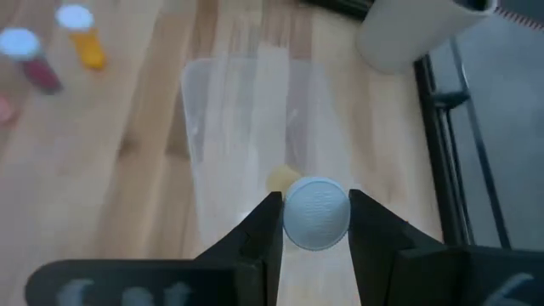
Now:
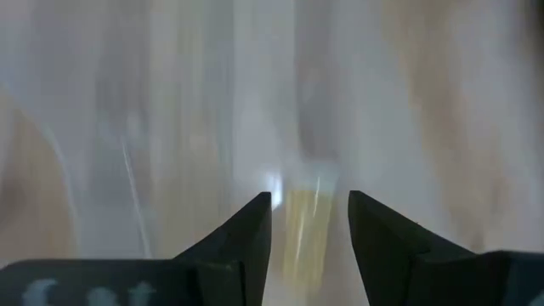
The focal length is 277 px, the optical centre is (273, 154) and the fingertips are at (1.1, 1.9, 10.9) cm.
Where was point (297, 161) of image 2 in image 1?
[283, 161]
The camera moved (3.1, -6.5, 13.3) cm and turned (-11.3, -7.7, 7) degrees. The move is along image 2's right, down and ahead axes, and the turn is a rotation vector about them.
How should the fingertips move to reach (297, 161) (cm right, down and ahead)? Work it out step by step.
In image 1: (283, 161)
Lens distortion: small
Without the rotation = (283, 161) rotated by (11.3, 7.7, -7) degrees = (319, 102)
Disparity in y = 102 - 161 = -59 px
Pixels from centre = 102 - 154 = -52 px
Depth = (focal length × move down - pixels from centre × move ahead) / disparity = (277 × (-6.5) - (-52) × 13.3) / (-59) = (-1800.5 - (-691.6)) / (-59) = -1108.9 / (-59) = 18.8 cm
Right of the camera = (x - centre x) × depth / focal length = (297 - 273) × 18.8 / 277 = 1.6 cm
Down from the camera = (y - centre y) × depth / focal length = (161 - 154) × 18.8 / 277 = 0.5 cm
From the fingertips = (right, down, depth) - fingertips = (1.6, 0.5, 18.8) - (1.1, 1.9, 10.9) = (0.5, -1.4, 7.9) cm
Is that point where the fingertips would close? no
